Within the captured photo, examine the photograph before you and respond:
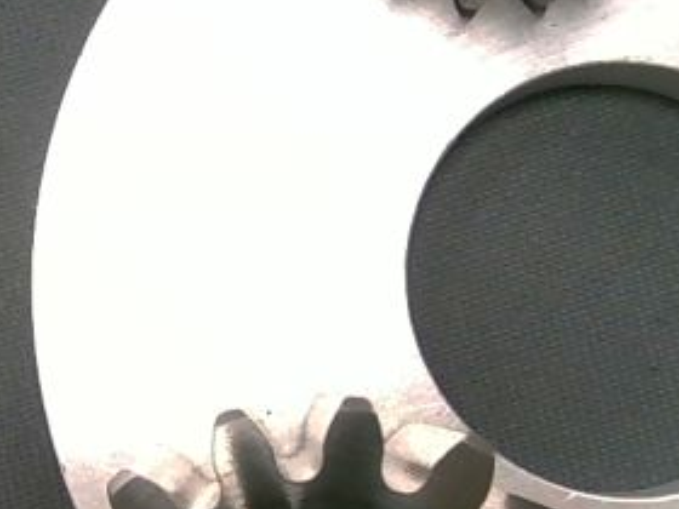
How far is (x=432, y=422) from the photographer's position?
0.362ft

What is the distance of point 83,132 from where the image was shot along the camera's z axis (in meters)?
0.109

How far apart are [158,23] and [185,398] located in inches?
1.78

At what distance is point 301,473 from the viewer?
0.074 meters

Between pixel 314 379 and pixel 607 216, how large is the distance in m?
0.043

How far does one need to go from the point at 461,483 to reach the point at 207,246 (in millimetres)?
47

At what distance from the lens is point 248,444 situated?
7.5 cm

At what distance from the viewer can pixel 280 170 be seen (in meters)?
0.111

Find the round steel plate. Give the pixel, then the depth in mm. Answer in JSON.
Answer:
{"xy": [238, 255], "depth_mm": 109}

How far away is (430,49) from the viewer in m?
0.116

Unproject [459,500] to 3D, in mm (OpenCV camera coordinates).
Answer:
(9, 19, 73)

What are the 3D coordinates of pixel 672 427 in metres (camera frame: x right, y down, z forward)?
(0.041, 0.021, 0.118)

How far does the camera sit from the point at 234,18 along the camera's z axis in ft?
0.372

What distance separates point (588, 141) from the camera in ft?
0.404

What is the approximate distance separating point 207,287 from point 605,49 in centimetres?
5.6
